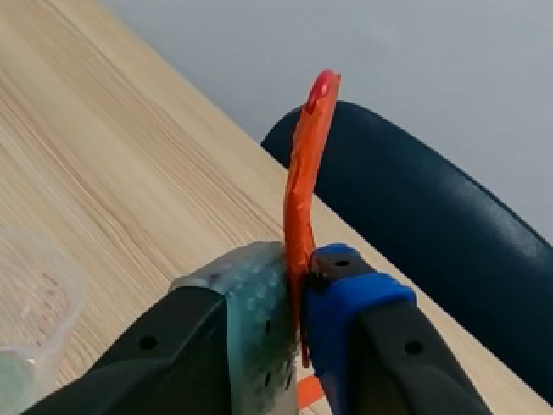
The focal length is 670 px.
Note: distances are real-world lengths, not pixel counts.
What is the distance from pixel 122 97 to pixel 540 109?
0.68m

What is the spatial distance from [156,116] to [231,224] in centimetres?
17.9

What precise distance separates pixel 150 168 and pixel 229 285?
1.820ft

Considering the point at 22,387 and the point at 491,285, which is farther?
the point at 491,285

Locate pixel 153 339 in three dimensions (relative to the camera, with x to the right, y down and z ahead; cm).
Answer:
(-1.6, 1.8, 9.2)

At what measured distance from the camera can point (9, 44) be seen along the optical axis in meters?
0.75

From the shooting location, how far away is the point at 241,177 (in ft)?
2.25

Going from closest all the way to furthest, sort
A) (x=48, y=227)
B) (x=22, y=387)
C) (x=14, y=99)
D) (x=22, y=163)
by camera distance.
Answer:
1. (x=22, y=387)
2. (x=48, y=227)
3. (x=22, y=163)
4. (x=14, y=99)

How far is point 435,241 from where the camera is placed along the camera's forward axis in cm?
66.5

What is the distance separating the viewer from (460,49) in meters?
1.00

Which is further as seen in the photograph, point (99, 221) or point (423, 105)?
point (423, 105)

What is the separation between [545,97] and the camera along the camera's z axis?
105.1cm

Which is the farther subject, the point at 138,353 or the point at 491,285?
the point at 491,285

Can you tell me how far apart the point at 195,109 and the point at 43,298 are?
0.39 meters

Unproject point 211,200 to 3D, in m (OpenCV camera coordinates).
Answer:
(-0.059, -0.005, 0.638)

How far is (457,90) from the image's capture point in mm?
1037

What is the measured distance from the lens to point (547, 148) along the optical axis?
1112 millimetres

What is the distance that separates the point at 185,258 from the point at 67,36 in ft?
1.23

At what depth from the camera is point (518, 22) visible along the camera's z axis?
0.97 metres

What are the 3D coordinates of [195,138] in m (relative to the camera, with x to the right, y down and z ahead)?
(-0.082, -0.071, 0.717)

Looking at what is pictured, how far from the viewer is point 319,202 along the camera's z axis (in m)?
0.69

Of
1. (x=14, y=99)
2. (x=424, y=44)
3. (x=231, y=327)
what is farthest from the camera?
(x=424, y=44)

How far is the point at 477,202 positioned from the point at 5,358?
0.47 meters
